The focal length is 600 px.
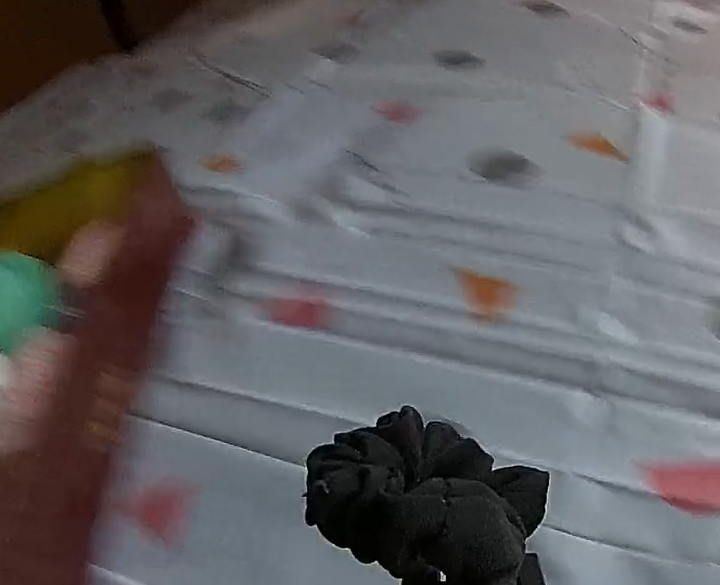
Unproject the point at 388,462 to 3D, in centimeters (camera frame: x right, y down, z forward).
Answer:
(0.5, 3.1, 10.8)

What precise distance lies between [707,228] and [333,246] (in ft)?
0.57

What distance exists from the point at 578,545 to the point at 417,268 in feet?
0.44

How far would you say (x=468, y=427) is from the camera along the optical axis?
191mm

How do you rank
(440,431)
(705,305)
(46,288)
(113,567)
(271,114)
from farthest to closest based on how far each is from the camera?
(271,114), (46,288), (705,305), (113,567), (440,431)

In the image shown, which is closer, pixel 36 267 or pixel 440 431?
pixel 440 431

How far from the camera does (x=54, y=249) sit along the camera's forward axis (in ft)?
1.07

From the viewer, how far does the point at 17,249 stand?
1.078ft

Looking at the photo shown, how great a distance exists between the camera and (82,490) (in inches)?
7.22

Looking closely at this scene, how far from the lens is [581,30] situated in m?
0.45

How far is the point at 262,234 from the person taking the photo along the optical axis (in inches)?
11.55

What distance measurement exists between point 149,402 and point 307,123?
220 millimetres

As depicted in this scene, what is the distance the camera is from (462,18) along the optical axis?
479 mm

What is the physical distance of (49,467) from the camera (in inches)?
6.69

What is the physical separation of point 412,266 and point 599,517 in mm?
132

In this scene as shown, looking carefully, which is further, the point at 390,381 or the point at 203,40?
the point at 203,40

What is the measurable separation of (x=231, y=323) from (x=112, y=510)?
91mm

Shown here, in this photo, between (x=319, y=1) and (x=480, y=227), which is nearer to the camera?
(x=480, y=227)

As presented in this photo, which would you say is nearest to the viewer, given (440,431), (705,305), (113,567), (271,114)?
(440,431)

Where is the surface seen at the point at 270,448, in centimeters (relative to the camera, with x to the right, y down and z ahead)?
(-3.1, 5.2, 20.0)

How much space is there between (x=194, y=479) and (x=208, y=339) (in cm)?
6.7

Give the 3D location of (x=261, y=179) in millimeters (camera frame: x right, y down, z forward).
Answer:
(-56, -65, 336)

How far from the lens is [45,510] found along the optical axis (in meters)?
0.16
